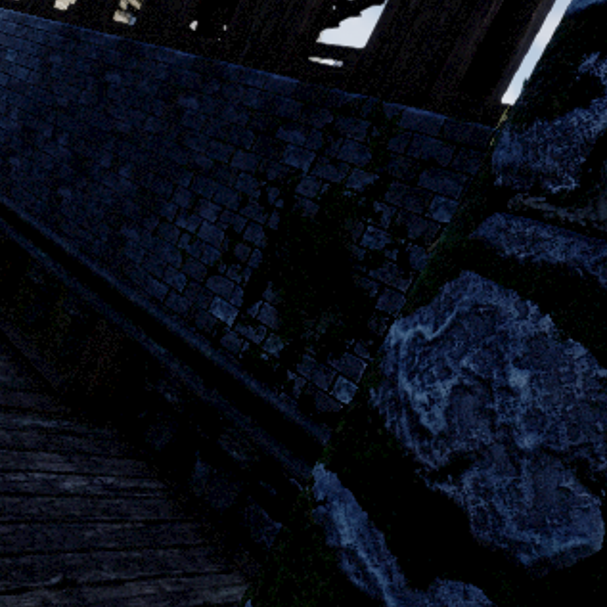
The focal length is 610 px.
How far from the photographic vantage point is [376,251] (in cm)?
485

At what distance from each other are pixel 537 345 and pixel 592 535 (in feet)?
1.79

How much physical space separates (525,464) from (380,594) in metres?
0.65

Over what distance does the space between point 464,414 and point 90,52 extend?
7.31 meters

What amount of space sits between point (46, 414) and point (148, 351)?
123 cm

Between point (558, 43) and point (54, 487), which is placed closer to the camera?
point (558, 43)

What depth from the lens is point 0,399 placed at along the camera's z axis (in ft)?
18.5

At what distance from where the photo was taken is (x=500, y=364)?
2.04m

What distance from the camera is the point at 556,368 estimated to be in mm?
1941

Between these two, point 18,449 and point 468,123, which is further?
point 18,449

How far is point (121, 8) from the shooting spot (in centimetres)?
2024

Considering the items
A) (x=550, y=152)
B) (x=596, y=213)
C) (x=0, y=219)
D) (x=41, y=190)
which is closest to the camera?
(x=596, y=213)

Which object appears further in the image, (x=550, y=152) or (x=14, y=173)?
(x=14, y=173)

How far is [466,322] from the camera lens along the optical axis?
2.14 m

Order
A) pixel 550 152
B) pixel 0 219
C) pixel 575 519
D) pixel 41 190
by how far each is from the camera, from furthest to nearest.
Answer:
pixel 0 219 → pixel 41 190 → pixel 550 152 → pixel 575 519

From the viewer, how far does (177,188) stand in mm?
6213

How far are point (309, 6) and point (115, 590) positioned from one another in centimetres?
614

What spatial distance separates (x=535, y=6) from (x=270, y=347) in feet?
13.2

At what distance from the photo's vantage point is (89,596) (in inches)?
148

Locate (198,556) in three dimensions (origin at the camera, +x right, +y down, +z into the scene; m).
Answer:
(-0.89, 2.11, 4.91)

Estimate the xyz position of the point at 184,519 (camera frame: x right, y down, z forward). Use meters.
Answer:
(-1.10, 1.98, 5.38)

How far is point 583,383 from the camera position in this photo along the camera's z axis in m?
1.89

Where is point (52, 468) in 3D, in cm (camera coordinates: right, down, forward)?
(-219, 144, 499)
